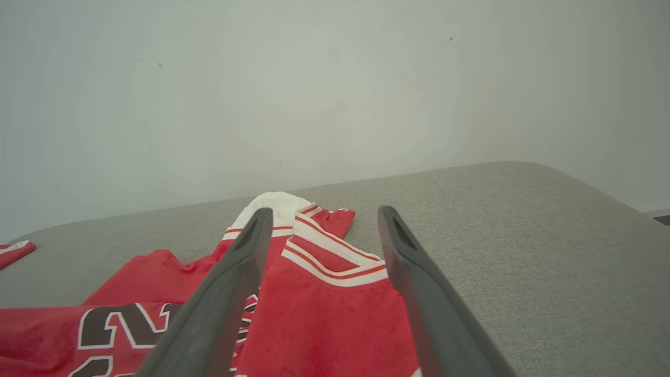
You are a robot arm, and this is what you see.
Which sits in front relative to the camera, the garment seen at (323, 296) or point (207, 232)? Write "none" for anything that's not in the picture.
the garment seen at (323, 296)
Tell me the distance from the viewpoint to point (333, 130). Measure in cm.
~57.0 cm
